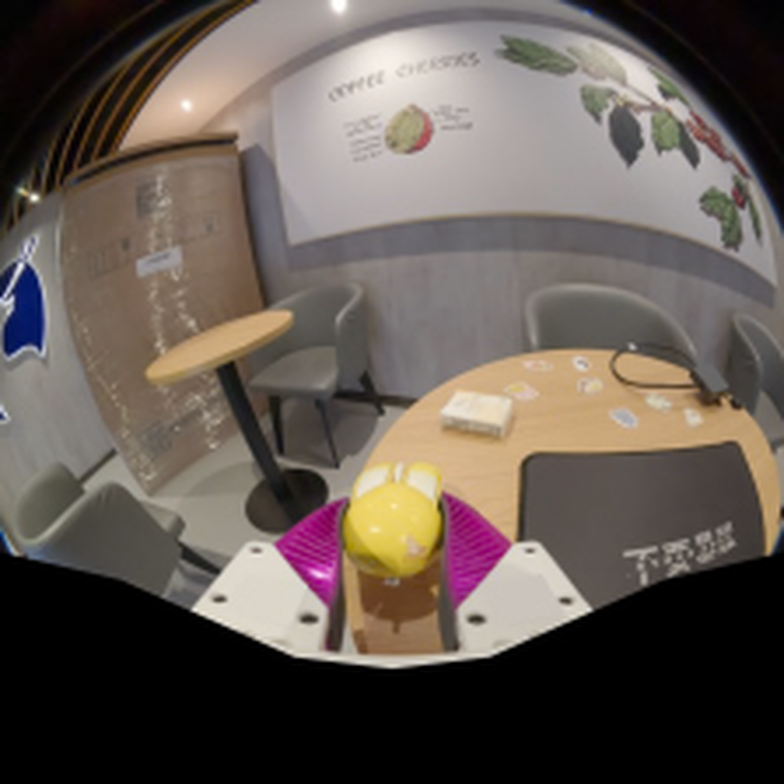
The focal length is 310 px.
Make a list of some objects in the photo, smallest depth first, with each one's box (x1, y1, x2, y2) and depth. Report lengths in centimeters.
1. small sticker: [609, 410, 637, 427], 26.7 cm
2. white box: [441, 392, 511, 438], 30.5 cm
3. small sticker: [578, 378, 602, 396], 33.6 cm
4. small sticker: [504, 382, 539, 402], 35.6 cm
5. gray chair: [525, 284, 696, 360], 92.3 cm
6. small sticker: [136, 245, 182, 276], 119.8 cm
7. gray chair: [248, 284, 385, 466], 170.1 cm

